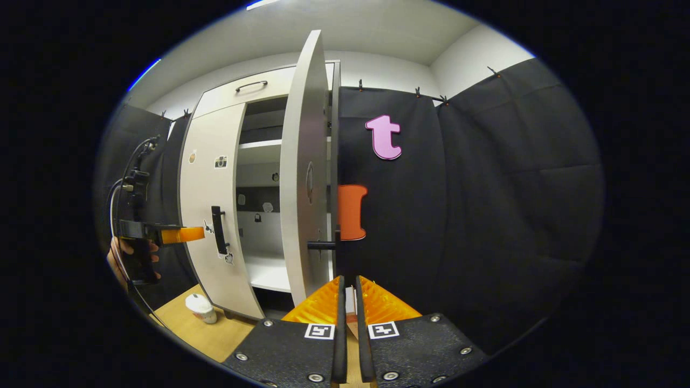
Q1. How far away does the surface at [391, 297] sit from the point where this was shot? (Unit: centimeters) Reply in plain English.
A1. That's 9.6 cm.

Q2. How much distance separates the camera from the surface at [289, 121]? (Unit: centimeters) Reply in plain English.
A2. About 13.5 cm.

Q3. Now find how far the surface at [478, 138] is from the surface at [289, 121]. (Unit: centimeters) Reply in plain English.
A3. My estimate is 90.5 cm.

